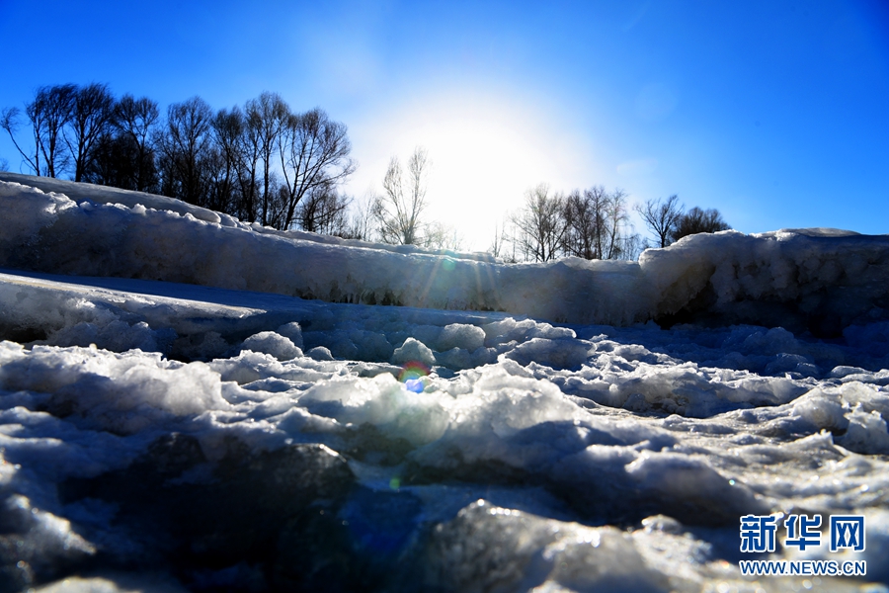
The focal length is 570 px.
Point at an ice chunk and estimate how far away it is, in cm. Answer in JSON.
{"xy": [272, 345], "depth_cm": 155.2}
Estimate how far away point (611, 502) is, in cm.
76.1
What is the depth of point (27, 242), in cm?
208.6
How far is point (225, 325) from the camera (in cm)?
166.9
